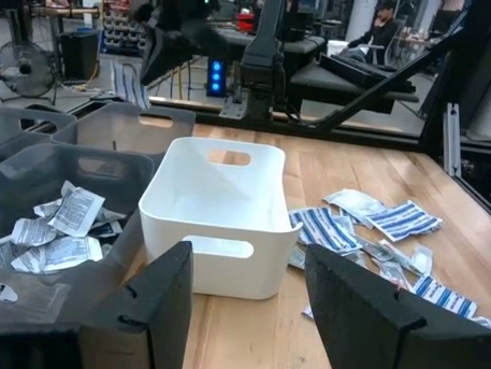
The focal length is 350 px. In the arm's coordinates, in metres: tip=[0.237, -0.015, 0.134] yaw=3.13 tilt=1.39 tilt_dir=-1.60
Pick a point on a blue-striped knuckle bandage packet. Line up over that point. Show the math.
Blue-striped knuckle bandage packet: at (403, 221)
Spot straight below the gripper: below the picture
Offset right in the picture ≈ 0.248 m
Offset up in the picture ≈ 0.299 m
Picture right, in the arm's axes = (cos(yaw), sin(yaw)) = (cos(3.13), sin(3.13)) = (-1.000, 0.012)
Picture up, in the arm's axes = (-sin(yaw), cos(yaw)) = (-0.012, -1.000)
Move = offset right × picture right + offset up × picture up = 0.248 × (-1.000, 0.012) + 0.299 × (-0.012, -1.000) = (-0.252, -0.296) m
Target = tip + move = (0.237, -0.015) + (-0.252, -0.296) = (-0.015, -0.311) m
Distance to move = √((-0.252)² + (-0.296)²) = 0.389 m
Lined up to begin with (within 0.02 m)? 0.389 ≥ 0.02, so no
